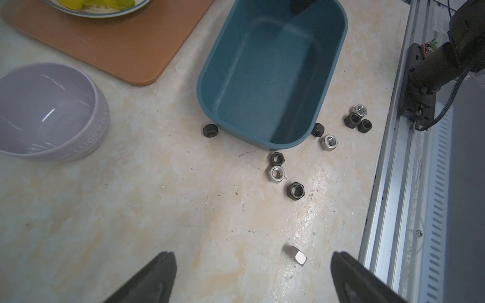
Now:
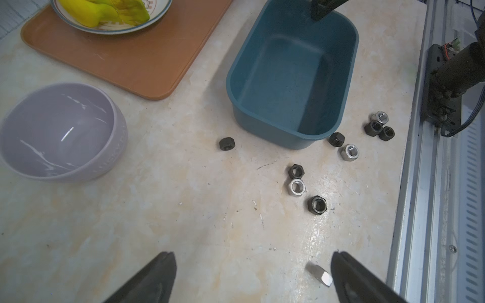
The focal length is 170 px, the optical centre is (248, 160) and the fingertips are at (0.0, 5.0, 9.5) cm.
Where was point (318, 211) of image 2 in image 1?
[296, 197]
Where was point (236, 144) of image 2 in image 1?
[219, 131]
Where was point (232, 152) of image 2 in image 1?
[215, 139]
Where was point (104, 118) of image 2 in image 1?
[87, 101]
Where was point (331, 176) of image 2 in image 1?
[310, 164]
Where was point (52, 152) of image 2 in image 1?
[32, 131]
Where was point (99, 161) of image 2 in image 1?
[79, 140]
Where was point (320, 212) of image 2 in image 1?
[298, 197]
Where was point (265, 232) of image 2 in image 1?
[244, 215]
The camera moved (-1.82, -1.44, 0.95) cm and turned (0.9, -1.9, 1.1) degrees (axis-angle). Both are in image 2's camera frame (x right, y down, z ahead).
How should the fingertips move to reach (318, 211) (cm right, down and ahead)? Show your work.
Same point in image 1: (296, 197)
Lens distortion: small
With the camera's turn undone = (296, 197) rotated by (-0.9, 1.9, -1.1) degrees = (303, 199)
Parallax in x = 303 - 318 = -15 px
Pixels from centre = 303 - 248 = 55 px
Depth = (focal length · move right - pixels from centre · move ahead) / parallax = (170 · (-1.82) - 55 · 0.95) / (-15) = (-309.4 - 52.25) / (-15) = -361.65 / (-15) = 24.1 cm
Right of the camera ≈ 10.0 cm
Down from the camera ≈ 6.8 cm
Offset = (right, down, depth) - fingertips = (10.0, 6.8, 24.1) - (0.0, 5.0, 9.5) = (10.0, 1.8, 14.6) cm
Between the fingers? no
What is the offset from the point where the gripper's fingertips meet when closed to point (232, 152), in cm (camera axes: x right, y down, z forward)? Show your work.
Same point in image 1: (215, 139)
Lens distortion: small
With the camera's turn undone = (215, 139) rotated by (-0.9, 1.9, -1.1) degrees = (221, 142)
Parallax in x = 221 - 232 = -11 px
Pixels from centre = 221 - 248 = -27 px
Depth = (focal length · move right - pixels from centre · move ahead) / parallax = (170 · (-1.82) - (-27) · 0.95) / (-11) = (-309.4 - (-25.65)) / (-11) = -283.75 / (-11) = 25.8 cm
Right of the camera ≈ -2.4 cm
Down from the camera ≈ -1.0 cm
Offset = (right, down, depth) - fingertips = (-2.4, -1.0, 25.8) - (0.0, 5.0, 9.5) = (-2.4, -6.0, 16.3) cm
Between the fingers? no
